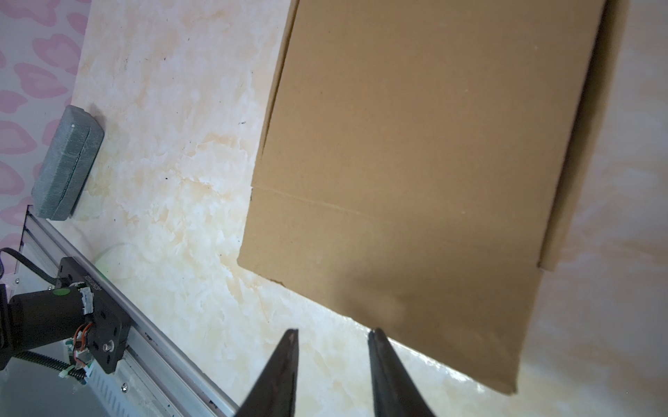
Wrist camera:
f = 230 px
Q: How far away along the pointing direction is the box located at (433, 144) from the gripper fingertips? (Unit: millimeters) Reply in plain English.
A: 45 mm along the approach axis.
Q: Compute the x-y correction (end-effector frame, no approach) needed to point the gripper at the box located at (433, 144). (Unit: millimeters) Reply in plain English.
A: You'd go 48 mm right and 64 mm up.
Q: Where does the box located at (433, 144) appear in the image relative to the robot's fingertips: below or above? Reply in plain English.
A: In the image, the box located at (433, 144) is above the robot's fingertips.
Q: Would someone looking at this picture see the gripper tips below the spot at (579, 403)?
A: No.
